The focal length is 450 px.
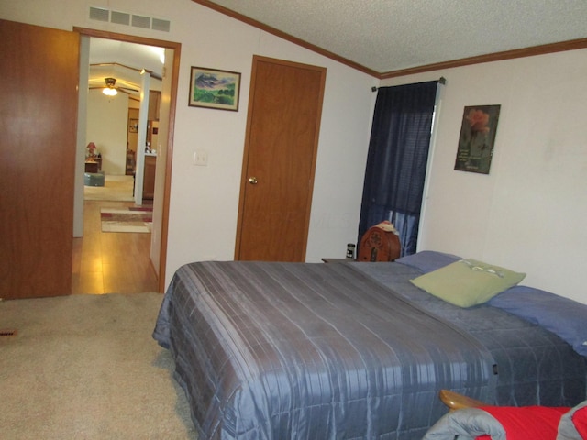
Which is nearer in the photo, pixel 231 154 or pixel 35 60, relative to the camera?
pixel 35 60

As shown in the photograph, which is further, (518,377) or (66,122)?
(66,122)

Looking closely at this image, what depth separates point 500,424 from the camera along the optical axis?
1.30m

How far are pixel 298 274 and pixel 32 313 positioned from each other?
1968mm

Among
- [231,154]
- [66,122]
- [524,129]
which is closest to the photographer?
[524,129]

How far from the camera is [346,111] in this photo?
430 cm

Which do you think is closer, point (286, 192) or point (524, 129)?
point (524, 129)

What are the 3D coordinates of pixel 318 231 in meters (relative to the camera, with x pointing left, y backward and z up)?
(-0.25, -4.42, -0.11)

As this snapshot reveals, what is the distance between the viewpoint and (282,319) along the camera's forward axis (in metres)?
1.98

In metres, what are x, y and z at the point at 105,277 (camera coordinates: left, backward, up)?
(1.75, -4.21, -0.53)

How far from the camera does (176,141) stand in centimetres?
379

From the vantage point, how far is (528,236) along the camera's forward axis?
9.10ft

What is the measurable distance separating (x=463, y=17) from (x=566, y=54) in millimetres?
623

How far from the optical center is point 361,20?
3.14m

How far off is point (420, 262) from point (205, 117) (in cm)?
212

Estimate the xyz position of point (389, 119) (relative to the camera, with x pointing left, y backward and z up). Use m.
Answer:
(-0.86, -4.05, 0.90)

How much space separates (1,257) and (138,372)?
63.5 inches

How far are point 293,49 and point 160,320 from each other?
2613mm

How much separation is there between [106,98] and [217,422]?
12731 mm

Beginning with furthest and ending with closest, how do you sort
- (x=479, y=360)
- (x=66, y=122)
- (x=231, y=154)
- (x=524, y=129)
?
(x=231, y=154) > (x=66, y=122) > (x=524, y=129) > (x=479, y=360)

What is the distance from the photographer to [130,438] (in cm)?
201

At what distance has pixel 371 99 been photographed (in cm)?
436

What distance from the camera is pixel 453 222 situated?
338cm
